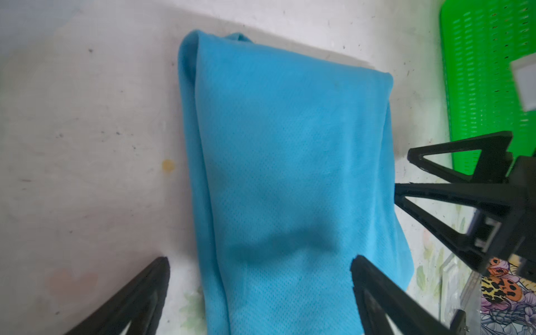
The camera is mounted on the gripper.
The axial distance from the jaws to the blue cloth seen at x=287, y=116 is 4 centimetres.
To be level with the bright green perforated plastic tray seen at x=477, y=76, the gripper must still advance 24 centimetres.
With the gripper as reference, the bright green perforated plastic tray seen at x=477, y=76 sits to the right.
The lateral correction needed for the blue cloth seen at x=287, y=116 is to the right.
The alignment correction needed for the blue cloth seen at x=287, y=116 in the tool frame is 1 centimetre to the right and 6 centimetres up.
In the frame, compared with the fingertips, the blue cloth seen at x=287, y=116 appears higher.
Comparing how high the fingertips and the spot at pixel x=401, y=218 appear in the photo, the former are lower.
